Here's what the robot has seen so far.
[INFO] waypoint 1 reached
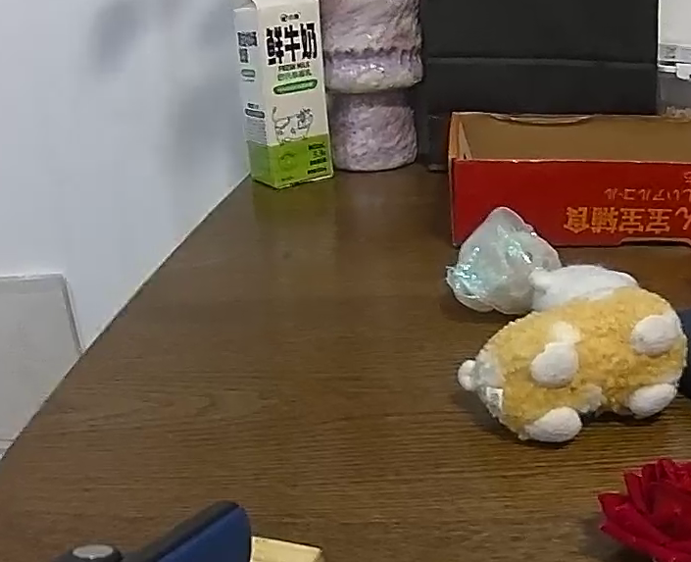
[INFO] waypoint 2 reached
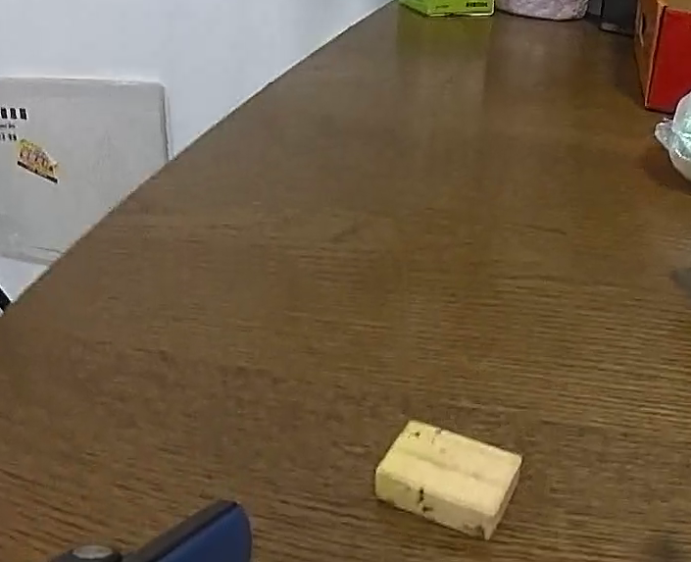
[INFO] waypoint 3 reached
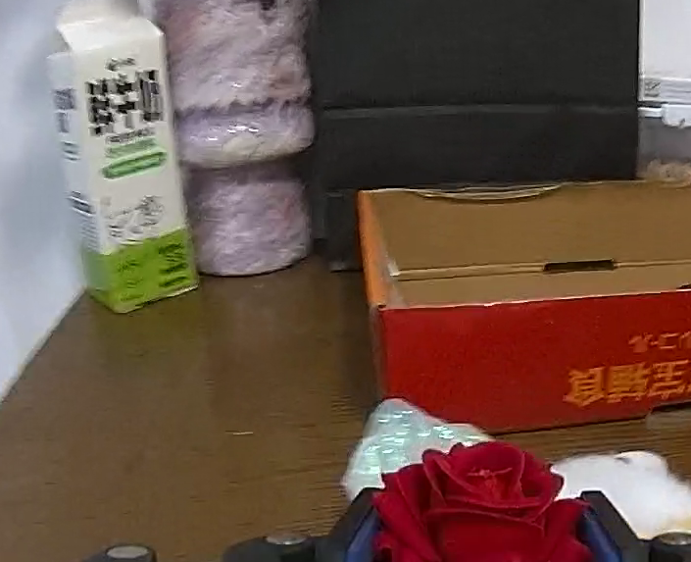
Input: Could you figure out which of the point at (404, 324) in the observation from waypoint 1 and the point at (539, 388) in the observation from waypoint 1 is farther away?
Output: The point at (404, 324) in the observation from waypoint 1
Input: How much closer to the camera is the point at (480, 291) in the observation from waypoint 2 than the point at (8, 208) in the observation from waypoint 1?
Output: 78.7 centimeters
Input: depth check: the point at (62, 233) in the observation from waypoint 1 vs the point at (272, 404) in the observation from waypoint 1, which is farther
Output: The point at (62, 233) in the observation from waypoint 1
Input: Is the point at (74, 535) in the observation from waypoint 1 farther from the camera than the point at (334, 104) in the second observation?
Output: No
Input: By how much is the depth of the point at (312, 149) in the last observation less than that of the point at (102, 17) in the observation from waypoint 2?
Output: 37.4 centimeters
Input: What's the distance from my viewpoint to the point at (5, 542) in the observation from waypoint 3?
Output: 29.8 centimeters
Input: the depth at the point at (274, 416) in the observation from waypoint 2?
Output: 20.8 centimeters
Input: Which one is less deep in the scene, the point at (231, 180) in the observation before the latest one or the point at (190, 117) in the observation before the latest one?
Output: The point at (231, 180) in the observation before the latest one
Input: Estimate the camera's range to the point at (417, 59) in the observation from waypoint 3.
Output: 54.6 centimeters
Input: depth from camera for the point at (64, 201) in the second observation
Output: 113.3 centimeters
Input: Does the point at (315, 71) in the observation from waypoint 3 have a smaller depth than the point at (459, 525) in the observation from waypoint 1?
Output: No
